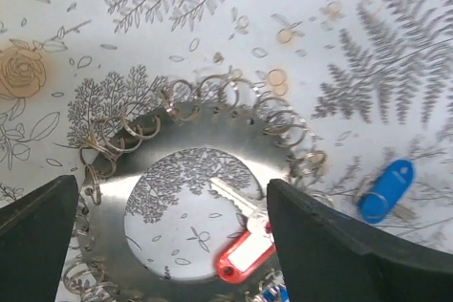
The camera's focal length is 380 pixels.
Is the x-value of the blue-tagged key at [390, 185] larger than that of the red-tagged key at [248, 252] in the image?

Yes

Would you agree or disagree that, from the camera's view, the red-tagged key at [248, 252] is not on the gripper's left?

Agree

